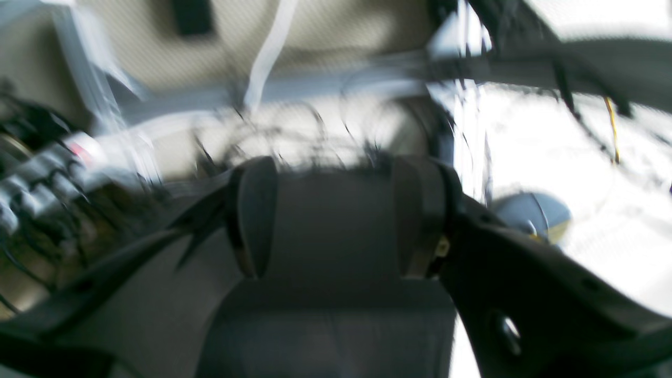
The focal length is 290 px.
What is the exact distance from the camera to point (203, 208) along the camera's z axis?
0.277 ft

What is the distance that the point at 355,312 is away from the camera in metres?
0.291

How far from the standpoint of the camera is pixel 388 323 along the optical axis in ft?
0.932

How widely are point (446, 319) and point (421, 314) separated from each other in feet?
0.080

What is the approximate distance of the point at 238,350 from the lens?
0.291 metres

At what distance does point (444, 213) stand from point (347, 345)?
255 mm

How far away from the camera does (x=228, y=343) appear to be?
29.1 centimetres

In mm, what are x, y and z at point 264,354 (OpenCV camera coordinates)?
(-79, 166, 291)

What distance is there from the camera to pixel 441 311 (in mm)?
286

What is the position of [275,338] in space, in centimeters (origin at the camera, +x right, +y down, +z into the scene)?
(-6.8, 15.0, 29.1)

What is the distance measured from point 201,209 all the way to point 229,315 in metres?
0.257

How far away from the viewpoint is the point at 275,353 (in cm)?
29.1

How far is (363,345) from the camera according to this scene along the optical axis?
0.944 ft

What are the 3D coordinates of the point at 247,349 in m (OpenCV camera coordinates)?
(-0.097, 0.161, 0.291)

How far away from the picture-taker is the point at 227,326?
0.293 meters

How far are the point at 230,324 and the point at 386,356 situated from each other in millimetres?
163

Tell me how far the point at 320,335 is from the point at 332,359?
0.028 m
